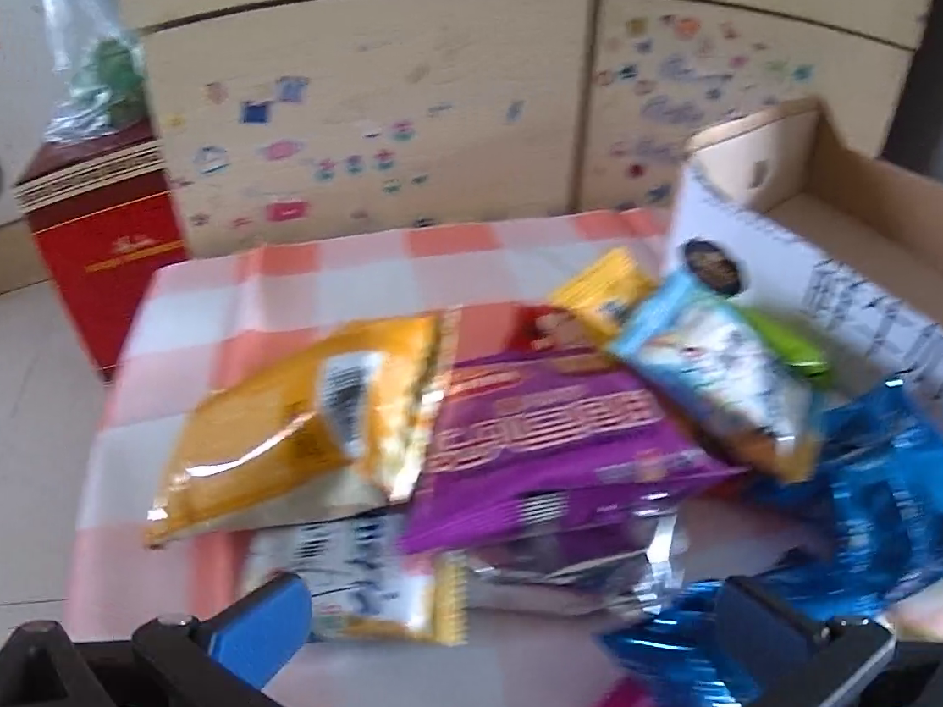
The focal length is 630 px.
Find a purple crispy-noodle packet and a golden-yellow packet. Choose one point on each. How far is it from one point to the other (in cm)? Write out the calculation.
Purple crispy-noodle packet: at (543, 441), depth: about 17.5 cm
Golden-yellow packet: at (327, 433), depth: about 17.9 cm
Difference in the image plane: about 6.3 cm
Depth difference = 17.9 - 17.5 = 0.4 cm
Straight-line distance = sqrt(difference in the image plane^2 + depth difference^2) = sqrt(6.3^2 + 0.4^2) = 6.3 cm
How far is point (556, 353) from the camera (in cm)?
23.9
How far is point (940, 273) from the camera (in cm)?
36.5
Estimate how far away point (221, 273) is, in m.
0.348
